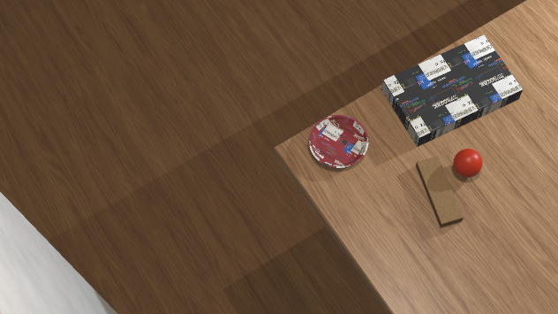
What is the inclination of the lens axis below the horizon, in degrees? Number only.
63

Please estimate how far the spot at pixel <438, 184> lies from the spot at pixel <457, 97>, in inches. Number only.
6

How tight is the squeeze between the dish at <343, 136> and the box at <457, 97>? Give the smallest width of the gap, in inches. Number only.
2

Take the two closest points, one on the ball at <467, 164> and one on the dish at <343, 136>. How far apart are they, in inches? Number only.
5

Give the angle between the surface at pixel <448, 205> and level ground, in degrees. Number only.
0

